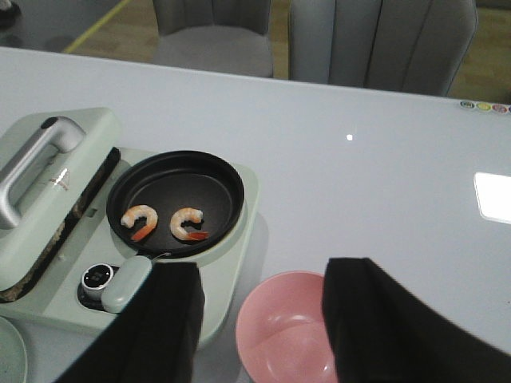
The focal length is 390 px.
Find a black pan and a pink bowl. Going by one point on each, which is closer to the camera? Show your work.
Black pan: at (171, 181), depth ~ 52.5 cm
Pink bowl: at (281, 333), depth ~ 40.3 cm
Depths: 40.3 < 52.5
Answer: pink bowl
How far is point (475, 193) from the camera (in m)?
0.58
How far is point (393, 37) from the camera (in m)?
1.13
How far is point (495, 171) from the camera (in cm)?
61.4
